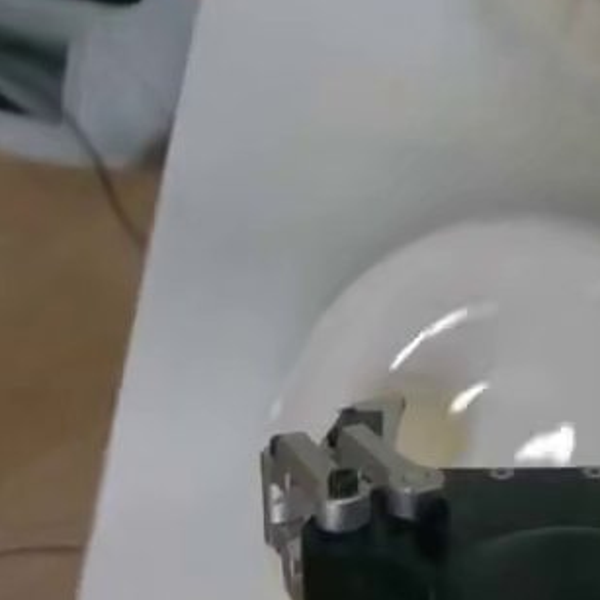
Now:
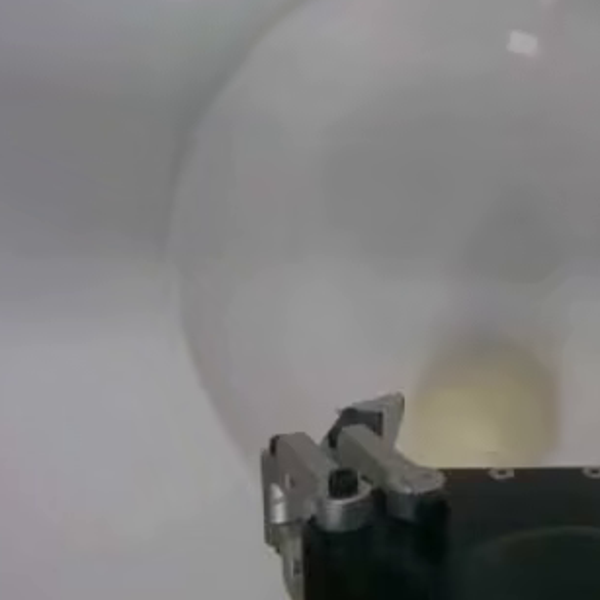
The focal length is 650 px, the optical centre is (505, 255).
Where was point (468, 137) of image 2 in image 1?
[516, 343]
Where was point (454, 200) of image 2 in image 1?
[498, 393]
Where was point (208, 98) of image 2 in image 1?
[312, 296]
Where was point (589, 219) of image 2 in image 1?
out of view
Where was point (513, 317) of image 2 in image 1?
hidden
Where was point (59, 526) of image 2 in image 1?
out of view
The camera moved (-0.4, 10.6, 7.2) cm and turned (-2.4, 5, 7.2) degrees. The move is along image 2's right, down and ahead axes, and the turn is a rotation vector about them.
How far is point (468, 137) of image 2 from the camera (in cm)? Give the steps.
Same point in image 1: (516, 343)
Lens distortion: small
Corrected for the turn = (516, 343) rotated by (2.4, -5, -7.2) degrees = (469, 317)
Disparity in y = 317 - 137 = 180 px
Pixels from centre = 317 - 255 = 62 px
Depth = (focal length * move down - pixels from centre * move ahead) / disparity = (650 * 10.6 - 62 * 7.2) / 180 = (6890 - 446.4) / 180 = 6443.6 / 180 = 35.8 cm
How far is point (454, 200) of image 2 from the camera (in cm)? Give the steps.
Same point in image 1: (498, 393)
Lens distortion: small
Corrected for the turn = (498, 393) rotated by (2.4, -5, -7.2) degrees = (457, 369)
Disparity in y = 369 - 200 = 169 px
Pixels from centre = 369 - 255 = 114 px
Depth = (focal length * move down - pixels from centre * move ahead) / disparity = (650 * 10.6 - 114 * 7.2) / 169 = (6890 - 820.8) / 169 = 6069.2 / 169 = 35.9 cm
